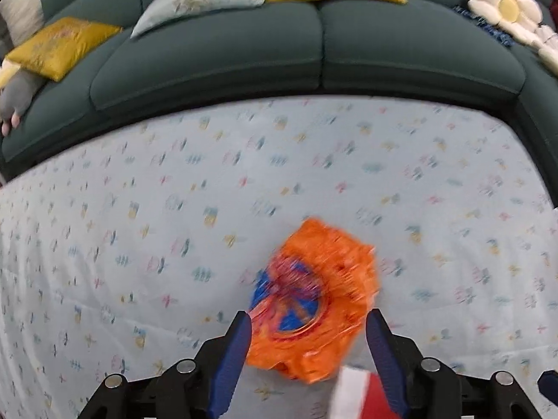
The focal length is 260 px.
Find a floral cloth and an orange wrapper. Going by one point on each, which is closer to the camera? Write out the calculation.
Floral cloth: at (129, 250), depth: about 22.9 cm
Orange wrapper: at (317, 289), depth: about 20.1 cm
Comparison: 20.1 < 22.9
Answer: orange wrapper
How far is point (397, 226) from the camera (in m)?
0.24
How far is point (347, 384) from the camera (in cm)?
16.6
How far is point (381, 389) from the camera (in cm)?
16.5
